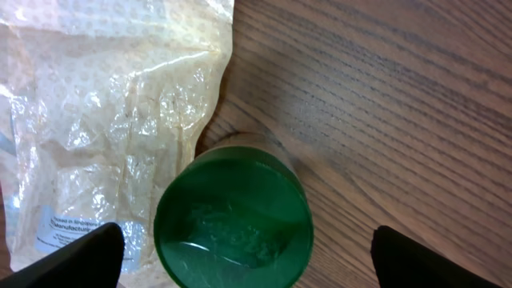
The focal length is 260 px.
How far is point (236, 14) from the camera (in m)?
0.17
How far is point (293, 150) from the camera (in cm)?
18.4
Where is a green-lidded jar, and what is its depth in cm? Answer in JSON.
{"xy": [234, 222], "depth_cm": 10.2}
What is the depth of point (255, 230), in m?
0.10
